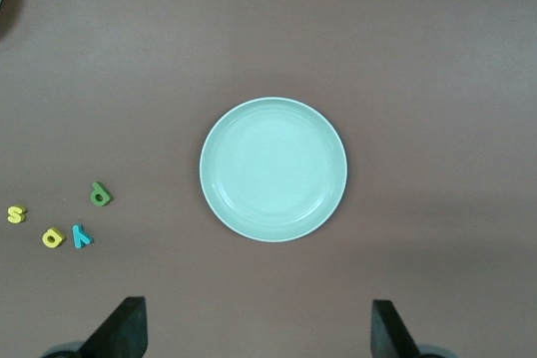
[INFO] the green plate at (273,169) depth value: 53.6 cm.
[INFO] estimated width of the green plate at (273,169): 20.0 cm.
